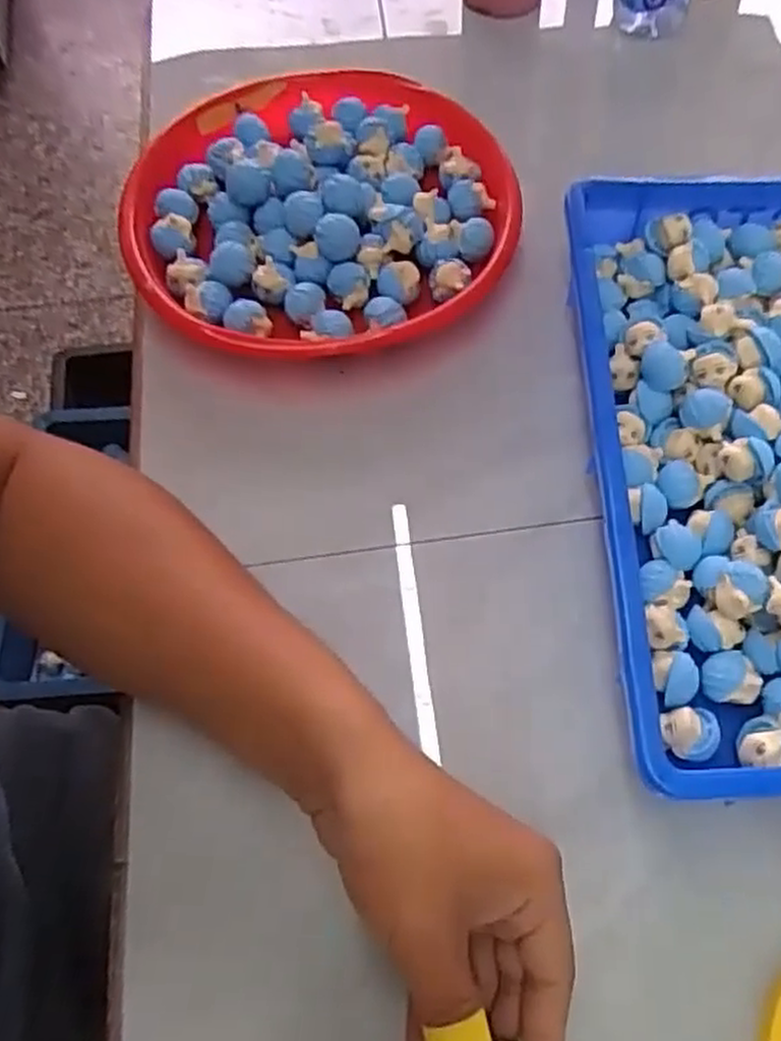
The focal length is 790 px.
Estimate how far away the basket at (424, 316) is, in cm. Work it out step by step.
Endpoints: (117, 215), (521, 215)
Real size: about 27.2 cm
Size in pixels = 521 - 117 = 404 px
Depth = focal length * real size / size in pixels = 790 * 27.2 / 404 = 53.2 cm
